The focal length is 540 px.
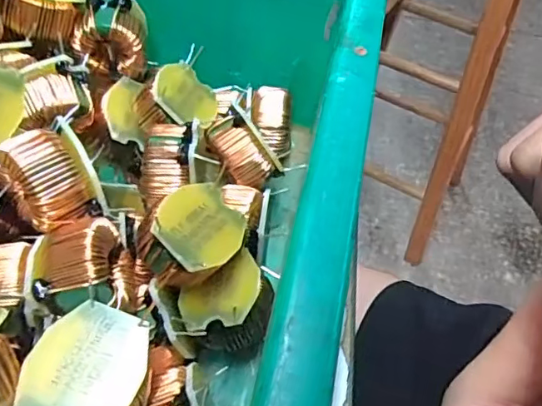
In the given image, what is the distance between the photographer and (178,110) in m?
0.187

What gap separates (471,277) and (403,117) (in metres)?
0.476

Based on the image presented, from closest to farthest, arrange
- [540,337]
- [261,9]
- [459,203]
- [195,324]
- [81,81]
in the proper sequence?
[540,337] < [195,324] < [81,81] < [261,9] < [459,203]

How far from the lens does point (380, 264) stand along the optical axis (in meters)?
1.117

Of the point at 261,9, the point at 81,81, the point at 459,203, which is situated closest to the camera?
the point at 81,81

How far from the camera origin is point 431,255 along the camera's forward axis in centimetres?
114.7

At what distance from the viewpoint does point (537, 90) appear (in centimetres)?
155.8

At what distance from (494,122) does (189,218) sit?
1438 mm

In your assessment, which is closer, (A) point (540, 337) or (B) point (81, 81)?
(A) point (540, 337)

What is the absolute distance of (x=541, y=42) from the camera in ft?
5.826

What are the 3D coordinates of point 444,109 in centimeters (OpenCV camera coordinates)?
(36.3, -19.7, 113.0)

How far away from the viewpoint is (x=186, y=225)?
15.6cm

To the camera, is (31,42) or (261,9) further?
(261,9)

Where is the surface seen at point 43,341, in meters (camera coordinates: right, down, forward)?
(-0.053, 0.032, 0.124)

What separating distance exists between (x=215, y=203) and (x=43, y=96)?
2.66 inches

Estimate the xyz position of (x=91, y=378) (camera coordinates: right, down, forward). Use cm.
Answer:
(-4.0, 3.9, 12.0)

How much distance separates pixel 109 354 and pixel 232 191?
0.248 ft

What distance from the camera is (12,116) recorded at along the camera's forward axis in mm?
149

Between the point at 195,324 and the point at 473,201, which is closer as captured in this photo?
the point at 195,324

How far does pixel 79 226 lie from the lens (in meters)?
0.145

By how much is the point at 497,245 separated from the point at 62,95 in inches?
45.33

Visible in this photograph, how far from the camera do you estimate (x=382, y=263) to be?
1.120m
